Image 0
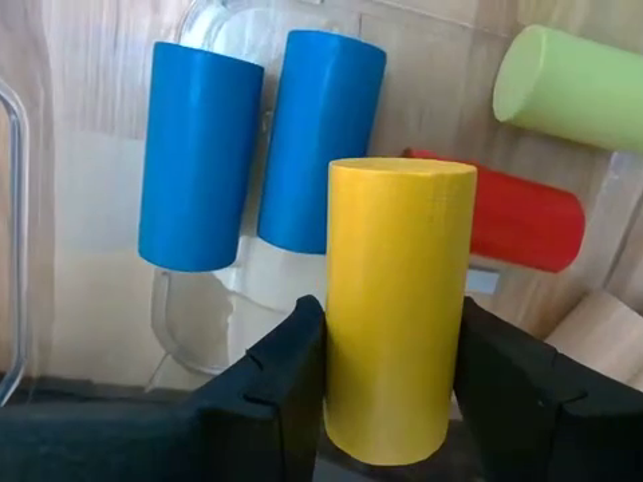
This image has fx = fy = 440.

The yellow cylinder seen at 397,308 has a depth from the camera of 0.082 m.
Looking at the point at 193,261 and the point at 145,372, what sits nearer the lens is the point at 193,261.
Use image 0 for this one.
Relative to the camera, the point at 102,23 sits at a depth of 0.137 m.
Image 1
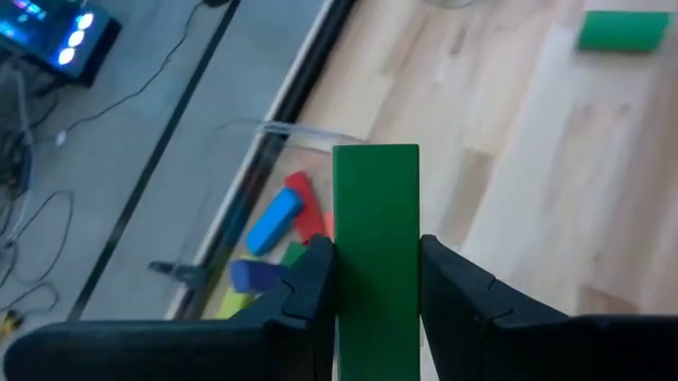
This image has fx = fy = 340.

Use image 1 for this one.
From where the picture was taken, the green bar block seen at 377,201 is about 0.097 m away.
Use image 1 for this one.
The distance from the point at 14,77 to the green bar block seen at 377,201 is 3.123 m.
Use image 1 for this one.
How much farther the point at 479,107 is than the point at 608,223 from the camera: 0.066 m.
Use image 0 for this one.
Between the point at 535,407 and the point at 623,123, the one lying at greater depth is the point at 623,123.
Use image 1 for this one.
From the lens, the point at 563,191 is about 0.291 m away.
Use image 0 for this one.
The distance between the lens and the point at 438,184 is 0.075 m.
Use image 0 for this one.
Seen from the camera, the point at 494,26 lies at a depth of 0.144 m.
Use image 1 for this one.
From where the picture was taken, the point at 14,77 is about 2.223 m away.
